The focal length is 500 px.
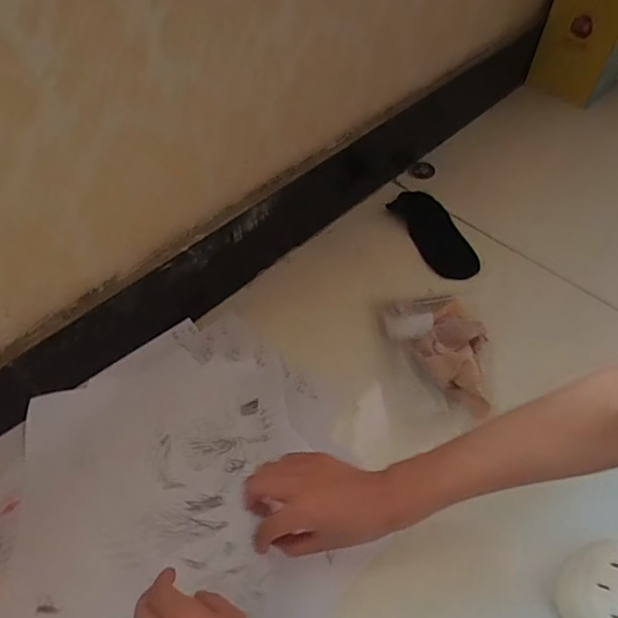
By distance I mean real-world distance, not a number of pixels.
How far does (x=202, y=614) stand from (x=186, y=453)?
9.24 inches

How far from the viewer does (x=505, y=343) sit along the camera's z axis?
2.281ft

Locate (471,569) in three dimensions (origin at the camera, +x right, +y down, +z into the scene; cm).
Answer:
(16.9, 27.0, 51.6)

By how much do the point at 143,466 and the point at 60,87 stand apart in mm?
389

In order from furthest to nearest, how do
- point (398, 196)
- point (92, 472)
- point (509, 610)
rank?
point (398, 196)
point (92, 472)
point (509, 610)

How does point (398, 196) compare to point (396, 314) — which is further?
point (398, 196)

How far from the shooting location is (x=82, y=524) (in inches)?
20.58

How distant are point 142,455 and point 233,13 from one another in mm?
474

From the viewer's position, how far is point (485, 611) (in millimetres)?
484

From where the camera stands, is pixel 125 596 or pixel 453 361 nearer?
pixel 125 596

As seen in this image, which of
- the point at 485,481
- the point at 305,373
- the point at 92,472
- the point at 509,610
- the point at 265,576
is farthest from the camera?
the point at 305,373

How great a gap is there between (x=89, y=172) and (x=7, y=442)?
1.028ft

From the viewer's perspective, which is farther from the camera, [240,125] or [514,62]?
[514,62]

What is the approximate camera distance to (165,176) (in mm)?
543

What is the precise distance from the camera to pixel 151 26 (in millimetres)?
444

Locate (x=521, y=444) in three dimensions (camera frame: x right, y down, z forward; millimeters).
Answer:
(154, 98, 360)

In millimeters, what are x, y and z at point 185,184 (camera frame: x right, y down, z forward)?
(-140, -141, 565)

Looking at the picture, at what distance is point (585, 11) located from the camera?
2.849ft

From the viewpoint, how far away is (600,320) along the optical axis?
0.686 metres

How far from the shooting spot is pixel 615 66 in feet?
3.168

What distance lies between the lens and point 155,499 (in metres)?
0.533

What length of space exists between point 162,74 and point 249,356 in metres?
0.335

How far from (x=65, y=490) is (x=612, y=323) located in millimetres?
716
